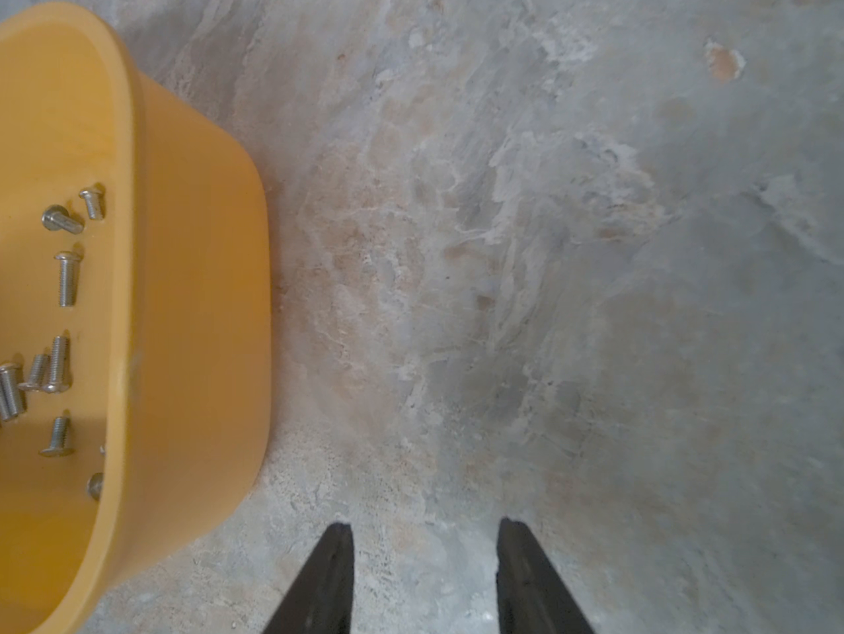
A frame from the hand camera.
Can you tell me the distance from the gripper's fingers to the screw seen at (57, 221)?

8.8 inches

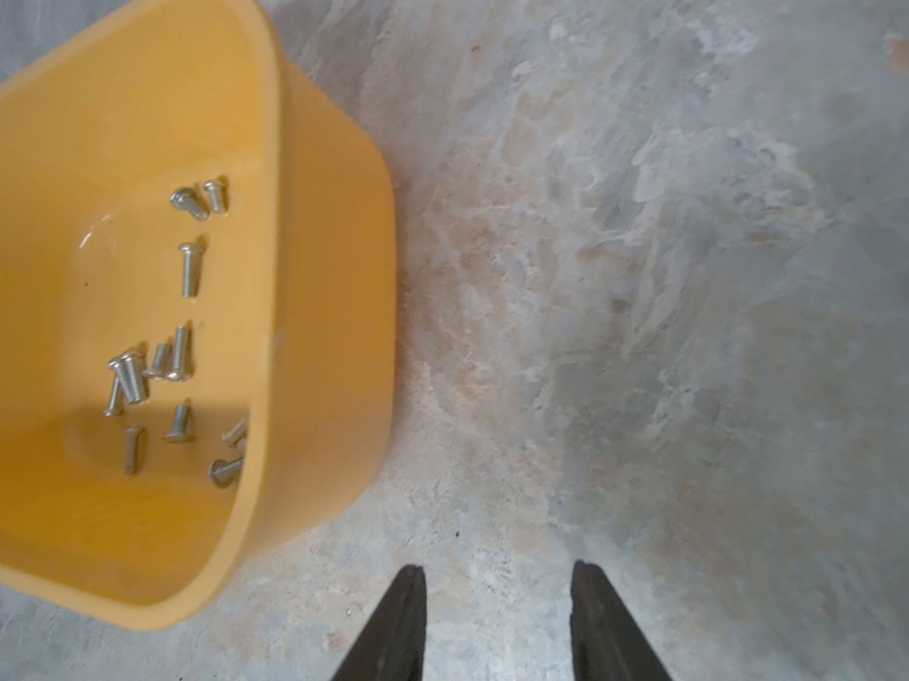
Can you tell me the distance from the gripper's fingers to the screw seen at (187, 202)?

8.5 inches

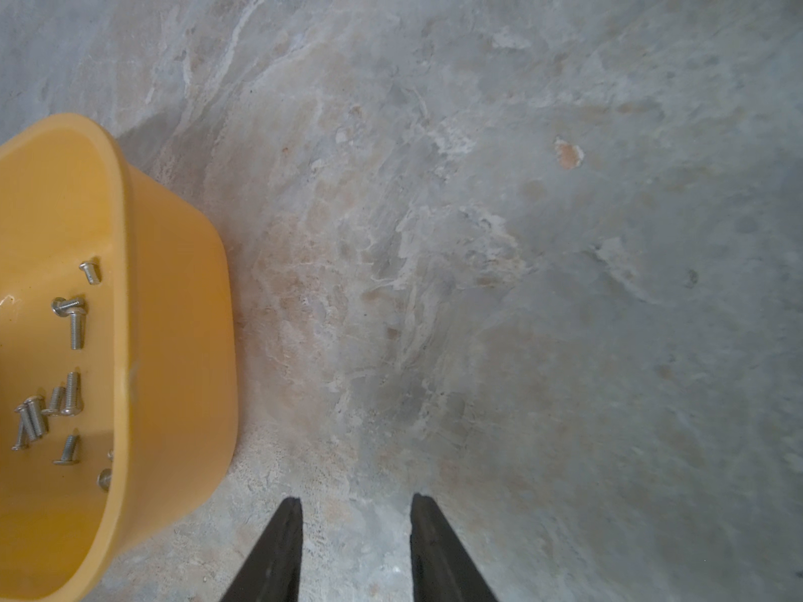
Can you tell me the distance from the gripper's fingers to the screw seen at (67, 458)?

8.1 inches

